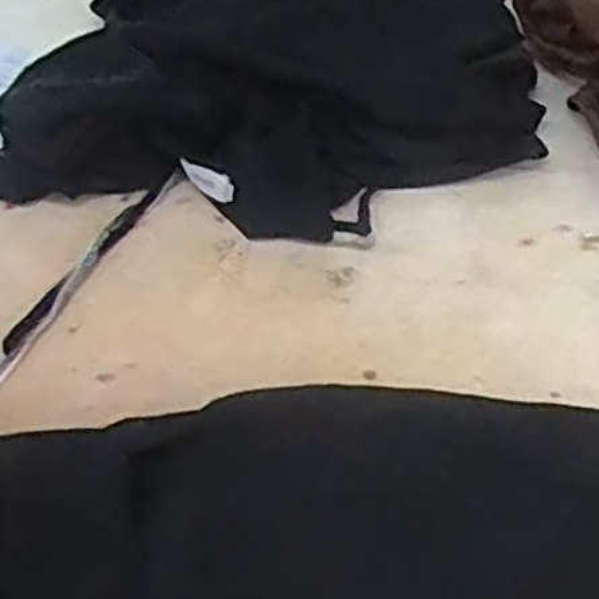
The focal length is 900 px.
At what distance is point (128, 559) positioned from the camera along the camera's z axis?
0.434 meters

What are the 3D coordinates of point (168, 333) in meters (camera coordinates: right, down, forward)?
(-0.077, 0.020, 0.571)

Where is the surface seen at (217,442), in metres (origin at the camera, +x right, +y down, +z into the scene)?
(-0.041, 0.074, 0.485)

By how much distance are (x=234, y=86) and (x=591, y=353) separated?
0.341 metres

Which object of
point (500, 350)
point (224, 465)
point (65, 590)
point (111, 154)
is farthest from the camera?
point (111, 154)

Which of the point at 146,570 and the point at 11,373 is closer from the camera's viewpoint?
the point at 146,570

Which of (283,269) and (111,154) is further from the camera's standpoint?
(111,154)

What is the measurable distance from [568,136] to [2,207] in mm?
434

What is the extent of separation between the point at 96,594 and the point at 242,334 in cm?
19.0

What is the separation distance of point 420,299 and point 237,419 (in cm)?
15.7

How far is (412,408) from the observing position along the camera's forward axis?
0.501m

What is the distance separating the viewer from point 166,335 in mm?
568

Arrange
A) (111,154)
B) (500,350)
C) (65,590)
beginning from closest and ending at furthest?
(65,590)
(500,350)
(111,154)

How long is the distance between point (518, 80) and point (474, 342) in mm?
305

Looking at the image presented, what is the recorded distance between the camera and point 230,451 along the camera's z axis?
0.476 meters

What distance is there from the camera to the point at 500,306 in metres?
0.582

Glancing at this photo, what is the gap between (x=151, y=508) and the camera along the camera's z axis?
45.1 centimetres

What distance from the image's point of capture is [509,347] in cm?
55.8

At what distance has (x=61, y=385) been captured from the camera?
1.804ft

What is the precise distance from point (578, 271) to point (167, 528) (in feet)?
1.073

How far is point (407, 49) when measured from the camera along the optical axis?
741mm

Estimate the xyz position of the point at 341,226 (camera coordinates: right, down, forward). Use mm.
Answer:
(30, -51, 628)
